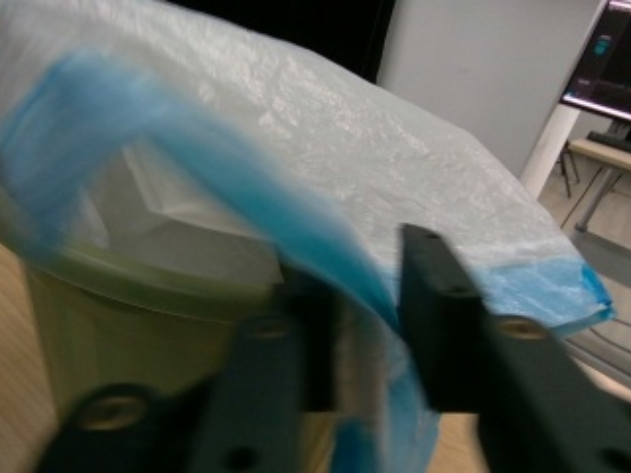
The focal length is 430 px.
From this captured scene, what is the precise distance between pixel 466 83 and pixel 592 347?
3.778 feet

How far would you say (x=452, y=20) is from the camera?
5.222 feet

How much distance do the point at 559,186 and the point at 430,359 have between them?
13.768ft

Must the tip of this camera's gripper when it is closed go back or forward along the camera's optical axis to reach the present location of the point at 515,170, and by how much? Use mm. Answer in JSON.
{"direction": "forward", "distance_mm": 1547}

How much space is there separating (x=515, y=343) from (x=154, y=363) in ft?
0.376

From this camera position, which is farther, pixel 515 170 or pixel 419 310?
pixel 515 170

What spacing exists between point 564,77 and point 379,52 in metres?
0.672

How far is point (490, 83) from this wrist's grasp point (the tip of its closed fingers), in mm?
1727

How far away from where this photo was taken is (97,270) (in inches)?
4.29

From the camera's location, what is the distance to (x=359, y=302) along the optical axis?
3.48 inches

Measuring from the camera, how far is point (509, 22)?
1505 millimetres

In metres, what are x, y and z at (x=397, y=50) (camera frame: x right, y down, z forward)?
(0.334, -0.759, 1.730)

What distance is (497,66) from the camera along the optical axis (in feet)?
5.139

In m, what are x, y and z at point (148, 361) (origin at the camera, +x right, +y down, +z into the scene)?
(-0.054, 0.041, 0.140)

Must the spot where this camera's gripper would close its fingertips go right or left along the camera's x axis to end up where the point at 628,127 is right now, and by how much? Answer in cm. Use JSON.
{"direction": "right", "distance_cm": 114.3}

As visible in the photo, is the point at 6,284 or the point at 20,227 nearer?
the point at 20,227

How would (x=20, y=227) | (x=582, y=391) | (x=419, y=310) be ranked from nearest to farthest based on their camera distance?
(x=582, y=391), (x=419, y=310), (x=20, y=227)

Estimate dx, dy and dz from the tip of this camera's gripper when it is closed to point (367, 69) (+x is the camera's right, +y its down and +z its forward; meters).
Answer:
(0.187, -0.642, 1.513)

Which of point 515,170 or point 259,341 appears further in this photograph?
point 515,170

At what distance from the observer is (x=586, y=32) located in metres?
1.407

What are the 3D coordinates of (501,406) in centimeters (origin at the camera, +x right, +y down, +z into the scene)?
(2.7, 2.5, 6.1)

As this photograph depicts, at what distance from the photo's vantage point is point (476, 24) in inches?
61.37

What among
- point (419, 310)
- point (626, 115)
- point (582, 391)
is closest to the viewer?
point (582, 391)

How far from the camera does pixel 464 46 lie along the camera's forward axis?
1.600 meters

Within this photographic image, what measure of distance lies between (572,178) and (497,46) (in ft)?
9.976

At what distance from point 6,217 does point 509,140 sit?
1.767 metres

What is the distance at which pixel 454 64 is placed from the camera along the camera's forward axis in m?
1.636
